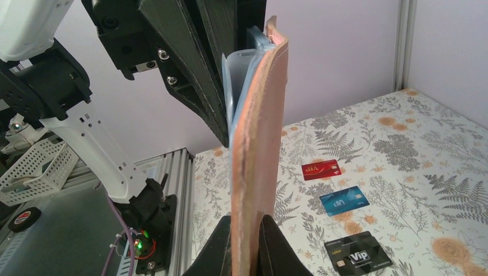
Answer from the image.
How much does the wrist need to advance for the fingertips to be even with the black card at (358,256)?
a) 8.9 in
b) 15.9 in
a
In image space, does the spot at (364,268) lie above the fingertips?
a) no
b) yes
a
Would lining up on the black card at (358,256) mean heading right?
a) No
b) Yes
b
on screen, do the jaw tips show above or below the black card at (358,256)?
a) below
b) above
b
